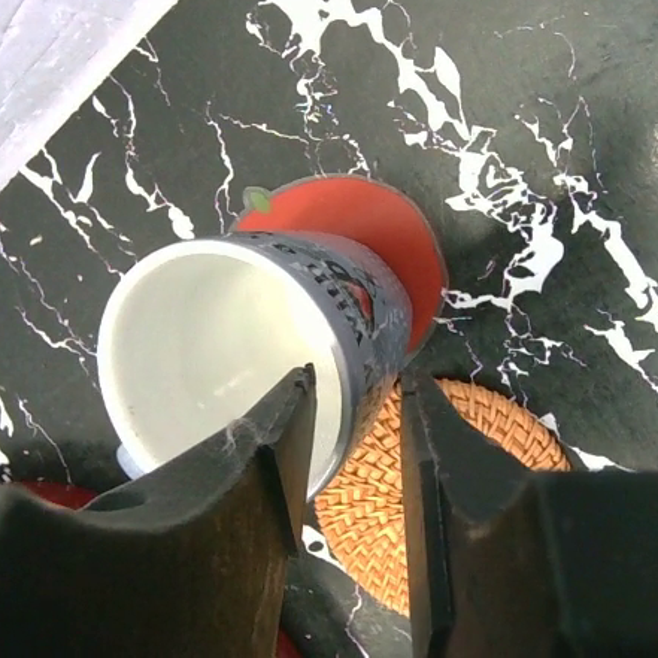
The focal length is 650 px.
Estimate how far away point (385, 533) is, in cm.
24.6
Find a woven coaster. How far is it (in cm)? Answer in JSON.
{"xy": [369, 506], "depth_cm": 24.6}
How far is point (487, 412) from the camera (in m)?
0.22
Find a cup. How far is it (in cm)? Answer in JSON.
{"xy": [202, 345], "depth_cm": 17.2}
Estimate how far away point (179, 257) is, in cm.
14.7
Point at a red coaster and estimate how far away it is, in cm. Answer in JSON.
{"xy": [397, 226], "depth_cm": 22.5}
